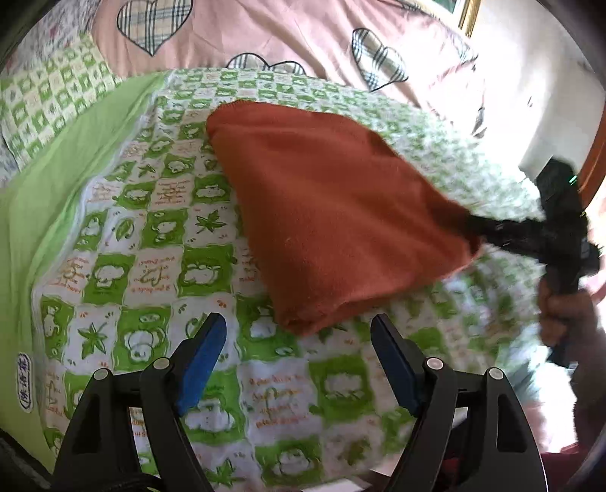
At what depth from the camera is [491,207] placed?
0.33 m

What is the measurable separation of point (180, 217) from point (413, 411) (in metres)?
0.20

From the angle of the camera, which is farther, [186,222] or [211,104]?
[211,104]

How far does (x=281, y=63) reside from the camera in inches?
16.79

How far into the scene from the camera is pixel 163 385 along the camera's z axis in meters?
0.06

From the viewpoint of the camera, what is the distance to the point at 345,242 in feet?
0.49

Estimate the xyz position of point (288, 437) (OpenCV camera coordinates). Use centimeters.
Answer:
(-0.6, 10.2, 10.1)

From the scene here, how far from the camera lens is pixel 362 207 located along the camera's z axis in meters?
0.18

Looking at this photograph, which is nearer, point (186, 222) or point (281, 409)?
point (281, 409)

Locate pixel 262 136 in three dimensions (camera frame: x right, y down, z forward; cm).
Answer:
(-3.8, -12.4, 22.1)

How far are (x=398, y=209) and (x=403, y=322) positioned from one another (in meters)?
0.10

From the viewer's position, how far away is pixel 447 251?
191 mm

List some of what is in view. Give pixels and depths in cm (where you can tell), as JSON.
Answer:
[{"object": "folded orange cloth", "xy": [333, 211], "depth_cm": 16.3}, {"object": "green-checked bedcover", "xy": [159, 226], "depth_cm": 17.0}, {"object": "pink heart-patterned bedding", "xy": [264, 34]}]

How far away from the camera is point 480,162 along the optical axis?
18.72 inches

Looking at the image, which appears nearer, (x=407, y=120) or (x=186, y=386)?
(x=186, y=386)

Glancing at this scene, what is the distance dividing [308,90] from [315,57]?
12.6cm

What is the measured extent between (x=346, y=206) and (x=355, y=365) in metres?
0.12

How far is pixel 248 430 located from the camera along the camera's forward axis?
9.9 centimetres
